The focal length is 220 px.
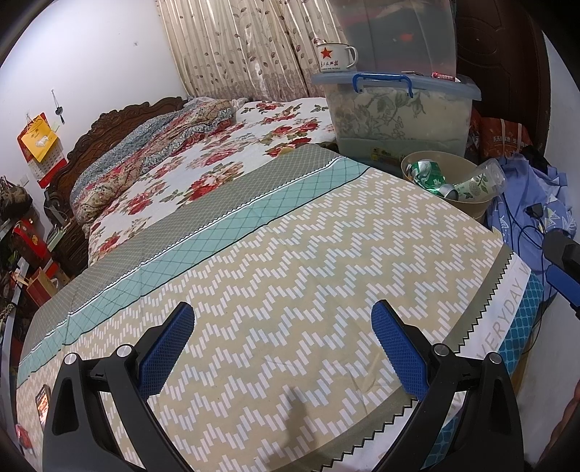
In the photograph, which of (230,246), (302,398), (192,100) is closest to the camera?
(302,398)

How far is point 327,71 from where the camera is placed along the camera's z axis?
462 millimetres

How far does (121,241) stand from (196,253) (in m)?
0.490

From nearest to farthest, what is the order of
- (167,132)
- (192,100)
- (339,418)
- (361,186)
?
(339,418), (361,186), (167,132), (192,100)

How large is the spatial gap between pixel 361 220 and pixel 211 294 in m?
0.221

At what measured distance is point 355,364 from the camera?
166 millimetres

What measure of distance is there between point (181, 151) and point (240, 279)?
1.299m

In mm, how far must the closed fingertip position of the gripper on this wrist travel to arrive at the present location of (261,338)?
97

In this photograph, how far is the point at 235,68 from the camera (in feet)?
4.238

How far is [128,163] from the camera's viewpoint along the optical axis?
119.5 cm

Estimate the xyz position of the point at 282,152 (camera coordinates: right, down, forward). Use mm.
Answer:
(-7, -291, 667)

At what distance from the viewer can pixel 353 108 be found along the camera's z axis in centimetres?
50.6

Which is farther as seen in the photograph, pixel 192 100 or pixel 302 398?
pixel 192 100

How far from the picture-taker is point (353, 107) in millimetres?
502

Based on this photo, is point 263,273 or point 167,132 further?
point 167,132

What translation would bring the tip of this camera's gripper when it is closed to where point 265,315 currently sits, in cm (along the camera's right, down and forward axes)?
(-2.0, 3.9, 9.3)

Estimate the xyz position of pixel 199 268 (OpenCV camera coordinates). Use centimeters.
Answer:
(-12.0, 3.5, 29.9)

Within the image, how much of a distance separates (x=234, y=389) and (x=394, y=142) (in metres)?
0.621

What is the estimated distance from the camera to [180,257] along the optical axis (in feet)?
1.088

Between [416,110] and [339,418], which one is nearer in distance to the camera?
[339,418]

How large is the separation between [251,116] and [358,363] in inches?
58.55

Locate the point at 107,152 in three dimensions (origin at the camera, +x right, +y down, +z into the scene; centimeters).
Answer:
(-167.6, -87.0, 146.8)

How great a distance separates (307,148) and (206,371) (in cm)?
52.6

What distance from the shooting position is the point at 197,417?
151 mm

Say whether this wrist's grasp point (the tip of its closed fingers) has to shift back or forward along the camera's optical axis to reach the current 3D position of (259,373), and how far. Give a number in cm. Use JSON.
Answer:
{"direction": "forward", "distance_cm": 4.8}

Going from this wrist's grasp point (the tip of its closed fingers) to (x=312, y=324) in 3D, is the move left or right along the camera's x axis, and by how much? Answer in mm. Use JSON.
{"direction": "right", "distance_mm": 27}

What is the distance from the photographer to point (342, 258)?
0.255 meters
